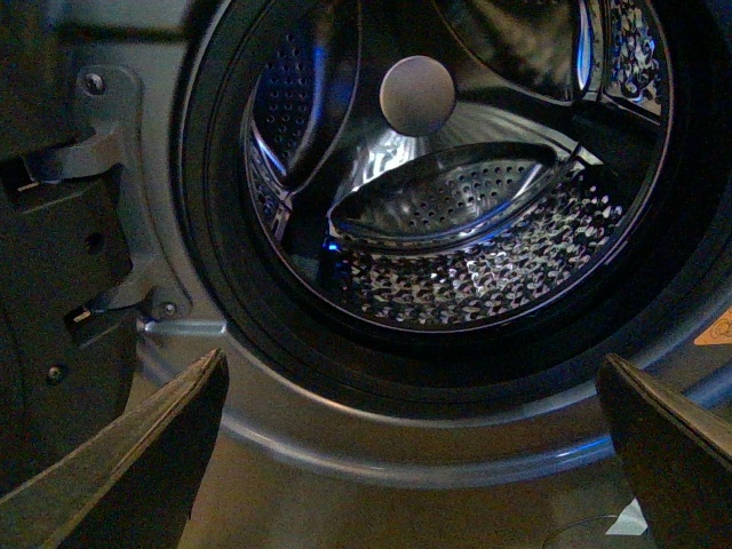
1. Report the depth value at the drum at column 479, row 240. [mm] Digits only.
677
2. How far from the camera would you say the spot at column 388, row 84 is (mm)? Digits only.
641
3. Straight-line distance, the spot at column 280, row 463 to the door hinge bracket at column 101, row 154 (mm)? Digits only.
272
